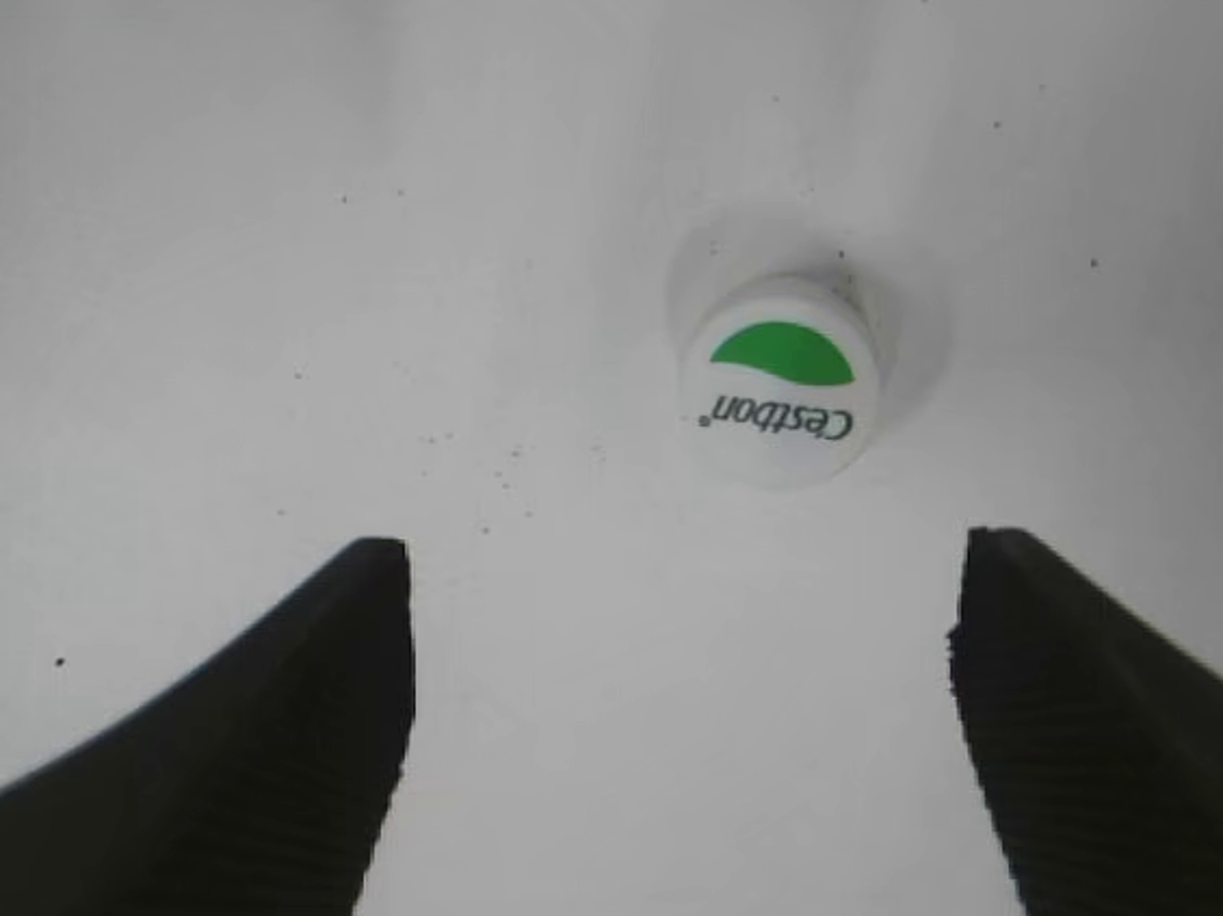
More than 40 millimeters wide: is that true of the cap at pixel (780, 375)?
no
